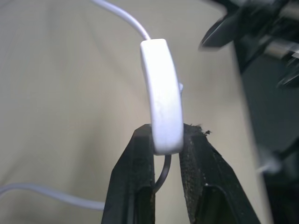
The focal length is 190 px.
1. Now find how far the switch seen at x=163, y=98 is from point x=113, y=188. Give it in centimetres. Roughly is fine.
4
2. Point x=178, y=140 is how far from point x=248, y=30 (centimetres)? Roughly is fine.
17
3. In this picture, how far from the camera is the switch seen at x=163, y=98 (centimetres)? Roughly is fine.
8
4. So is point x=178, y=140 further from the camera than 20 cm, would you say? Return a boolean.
False
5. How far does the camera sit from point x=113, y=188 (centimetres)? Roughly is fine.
6
